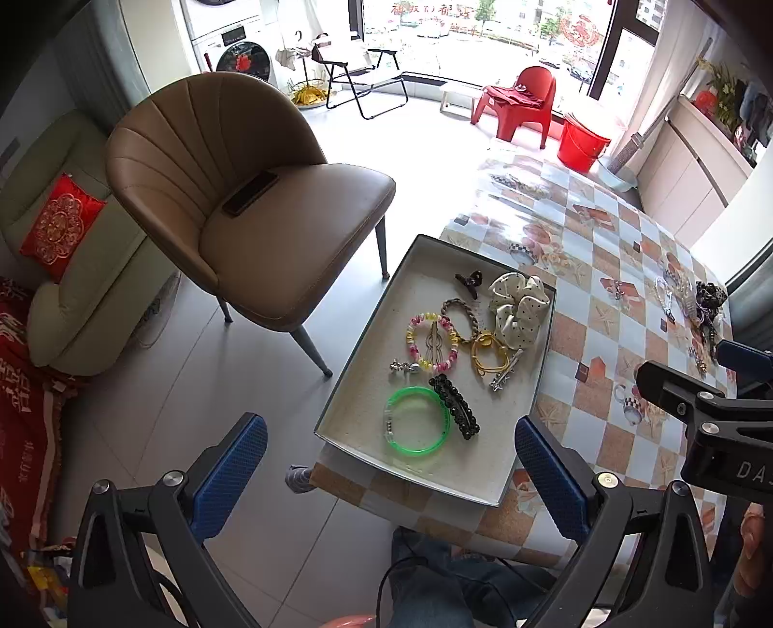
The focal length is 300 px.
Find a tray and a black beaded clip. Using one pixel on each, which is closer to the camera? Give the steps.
Tray: at (473, 469), depth ≈ 30.2 cm
Black beaded clip: at (441, 384), depth ≈ 33.3 cm
Compare the depths: 30.2 < 33.3
Closer: tray
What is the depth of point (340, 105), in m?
1.721
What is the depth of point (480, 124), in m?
1.594
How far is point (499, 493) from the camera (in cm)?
28.8
